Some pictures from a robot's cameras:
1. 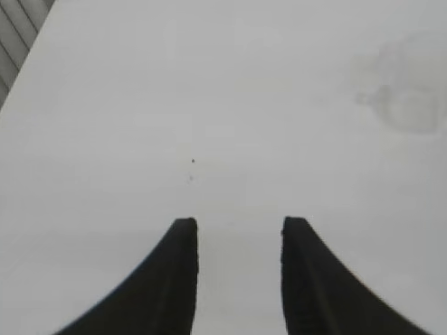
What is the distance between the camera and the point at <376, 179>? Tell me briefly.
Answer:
I'd say 41.7cm.
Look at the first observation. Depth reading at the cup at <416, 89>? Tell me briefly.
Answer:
47.4cm.
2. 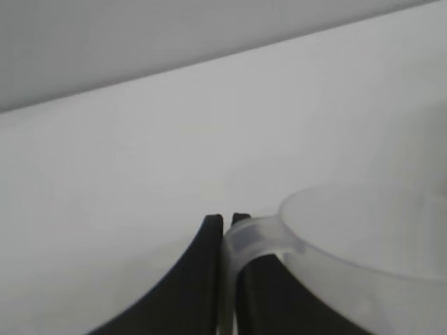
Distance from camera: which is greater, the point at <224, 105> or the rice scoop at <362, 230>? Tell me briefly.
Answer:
I'd go with the point at <224, 105>.
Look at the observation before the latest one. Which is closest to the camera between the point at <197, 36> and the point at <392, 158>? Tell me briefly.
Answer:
The point at <392, 158> is in front.
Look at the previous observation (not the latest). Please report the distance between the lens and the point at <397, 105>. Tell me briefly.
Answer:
The point at <397, 105> sits about 46.4cm away.
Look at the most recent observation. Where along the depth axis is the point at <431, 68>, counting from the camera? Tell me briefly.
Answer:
The point at <431, 68> sits about 34.7cm away.
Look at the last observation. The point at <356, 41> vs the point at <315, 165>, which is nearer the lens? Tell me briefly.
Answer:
I'd say the point at <315, 165>.
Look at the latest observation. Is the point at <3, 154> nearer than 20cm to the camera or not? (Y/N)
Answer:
N.
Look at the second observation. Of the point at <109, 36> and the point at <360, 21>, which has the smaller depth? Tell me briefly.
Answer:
Closer: the point at <109, 36>
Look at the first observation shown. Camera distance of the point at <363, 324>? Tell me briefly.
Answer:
It's 7.4cm away.
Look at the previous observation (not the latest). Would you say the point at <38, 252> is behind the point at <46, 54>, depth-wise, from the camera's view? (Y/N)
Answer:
N.
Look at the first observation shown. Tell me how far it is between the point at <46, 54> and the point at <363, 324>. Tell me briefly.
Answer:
Close to 53.5cm.
